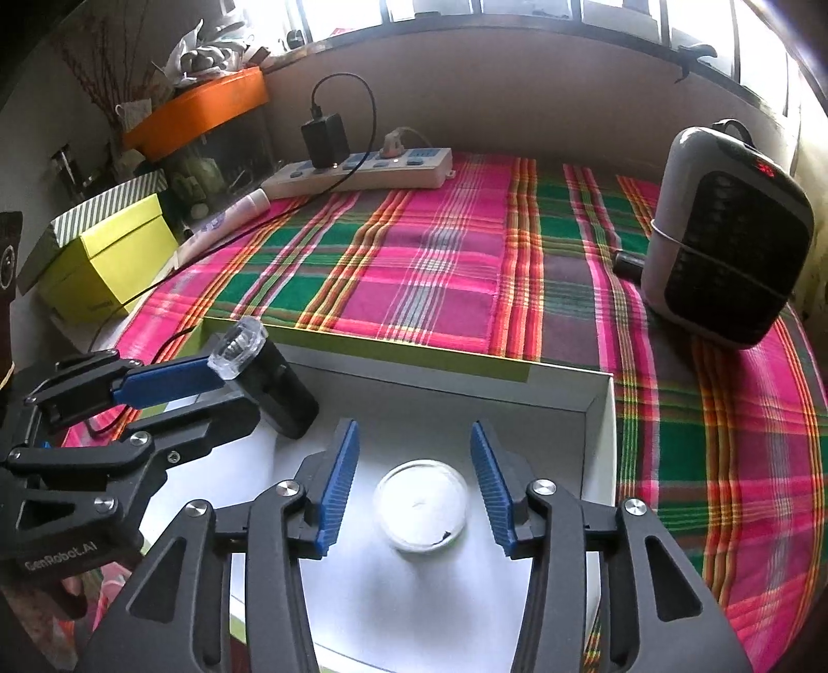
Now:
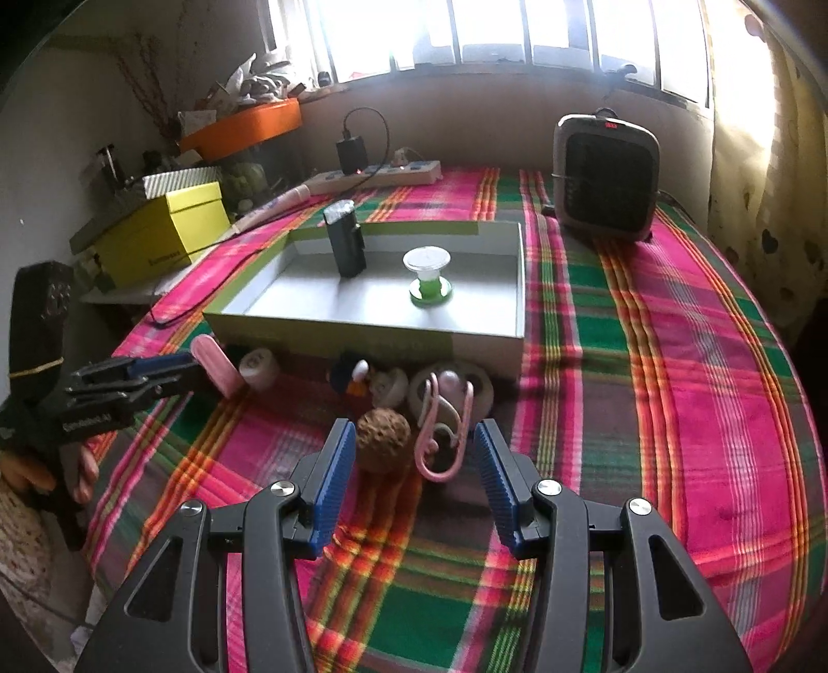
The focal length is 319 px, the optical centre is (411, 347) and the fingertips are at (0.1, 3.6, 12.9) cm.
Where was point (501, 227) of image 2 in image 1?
[565, 375]
